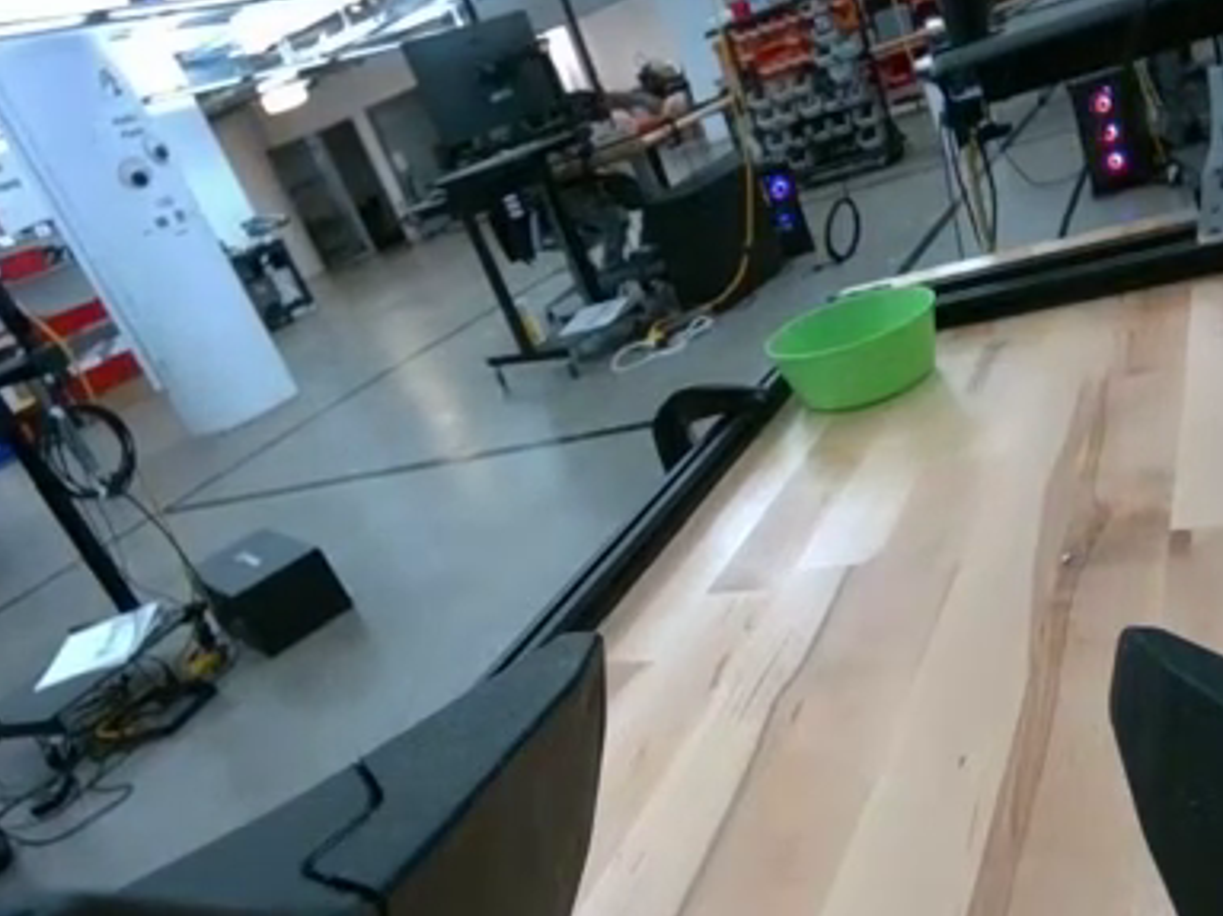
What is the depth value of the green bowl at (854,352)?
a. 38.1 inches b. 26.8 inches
b.

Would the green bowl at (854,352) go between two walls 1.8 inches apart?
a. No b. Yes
a.

